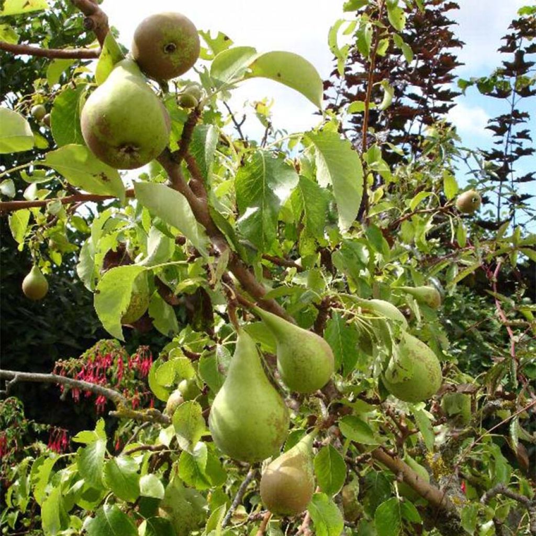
camera-to-green leaf @ x=339, y=173 distance ... 79.3 cm.
depth to the green pear @ x=248, y=408 ... 72.4 cm.
the small unripe fruit @ x=35, y=285 range from camera ... 171.5 cm.
range to point x=226, y=242 ... 76.9 cm.
deeper of point x=139, y=305 and point x=423, y=299 ... Point x=423, y=299.
the green pear @ x=248, y=408 to the green leaf @ x=339, y=173 dist ... 20.6 cm.
sensor-to-point x=268, y=170 distance ... 78.7 cm.
direct distance the small unripe fruit @ x=35, y=285–point x=226, y=242 ... 101.9 cm.
